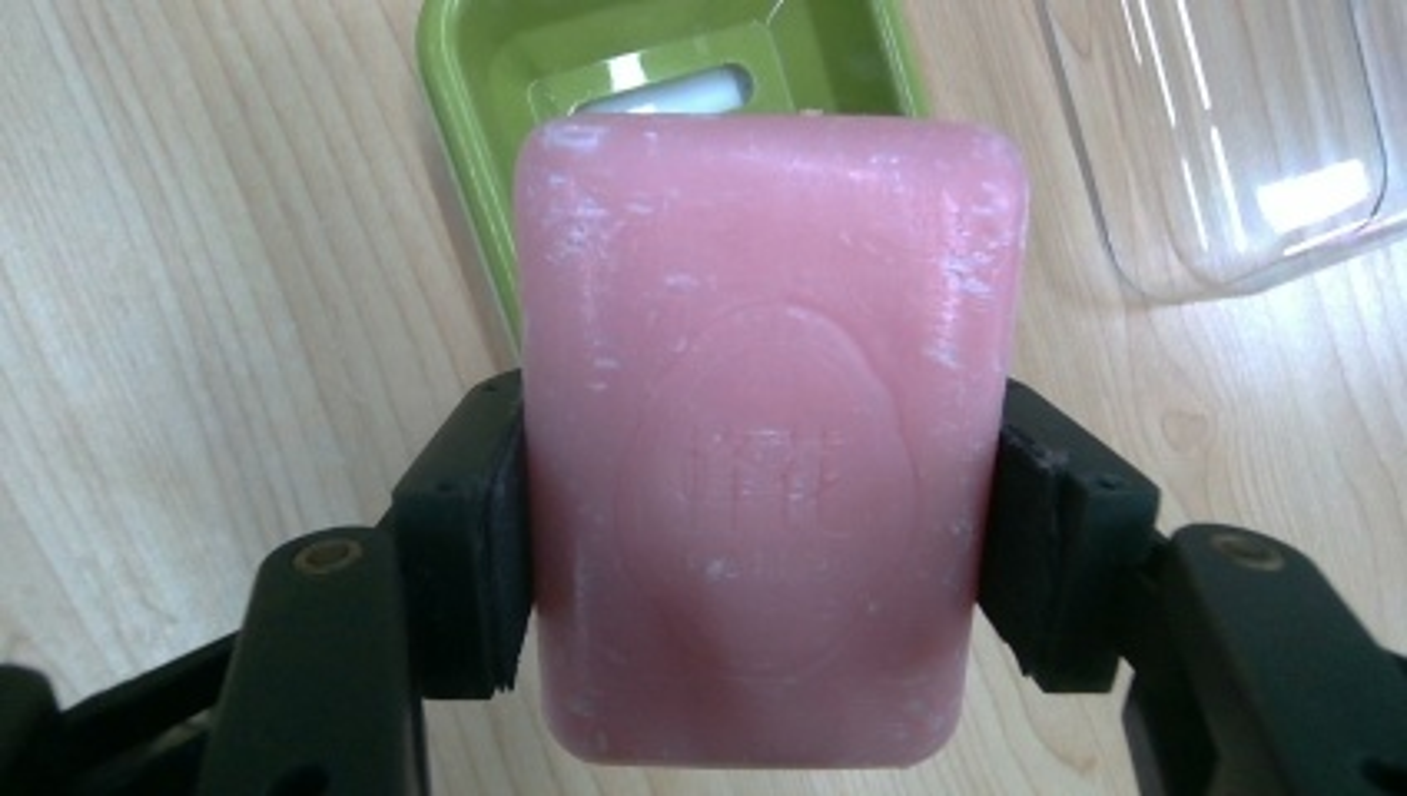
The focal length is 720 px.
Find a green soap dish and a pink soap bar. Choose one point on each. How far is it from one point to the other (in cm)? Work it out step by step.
Green soap dish: at (529, 61), depth ≈ 14.6 cm
Pink soap bar: at (768, 260), depth ≈ 6.3 cm
Gap in the image plane ≈ 7.0 cm
Depth gap = 14.6 - 6.3 = 8.3 cm
Distance = √(gap in the image plane² + depth gap²) = √(7.0² + 8.3²) = 10.9 cm
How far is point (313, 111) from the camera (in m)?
0.159
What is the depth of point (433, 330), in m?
0.163
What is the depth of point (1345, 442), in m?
0.205
